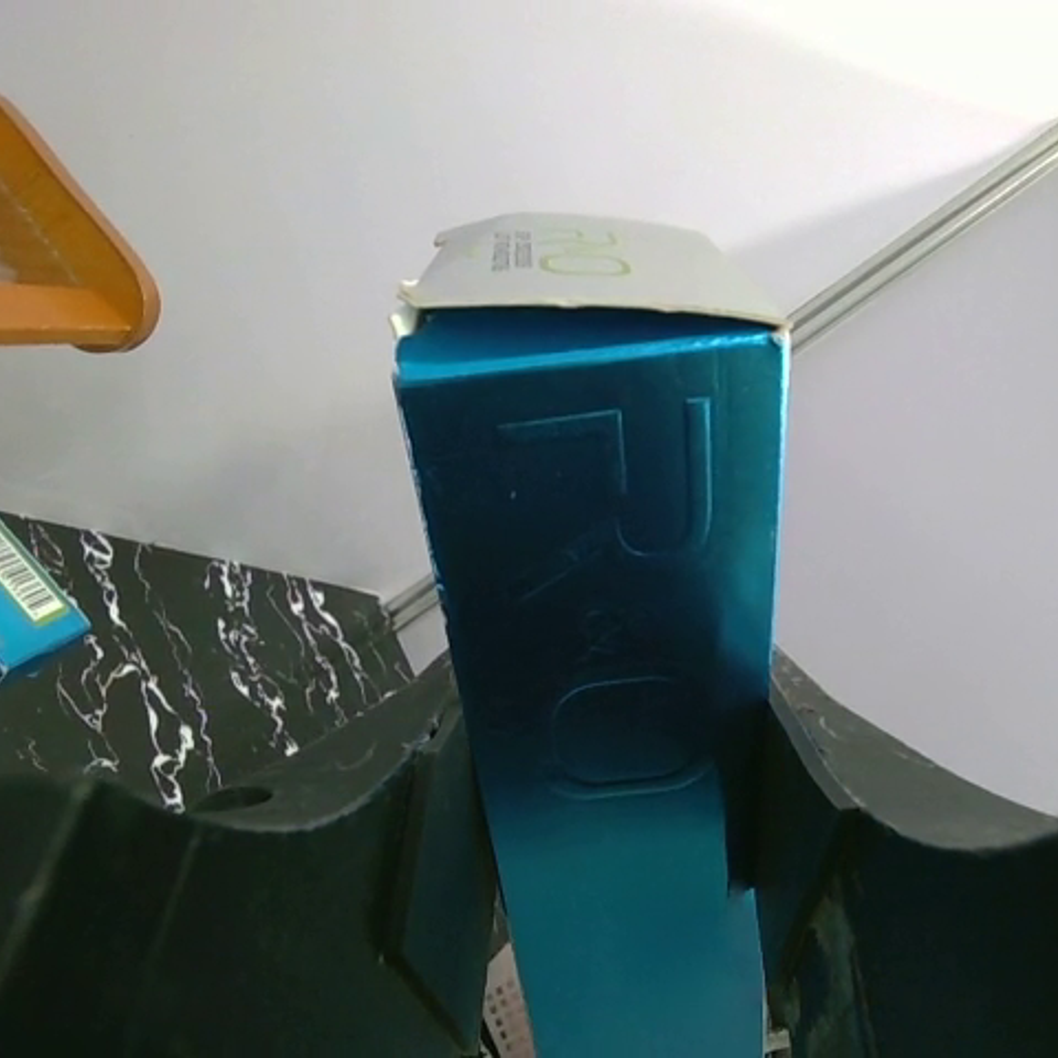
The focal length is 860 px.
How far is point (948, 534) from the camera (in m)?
0.88
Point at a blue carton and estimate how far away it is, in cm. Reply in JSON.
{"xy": [591, 364], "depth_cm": 8.6}
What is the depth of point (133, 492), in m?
0.67
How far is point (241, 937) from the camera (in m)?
0.05
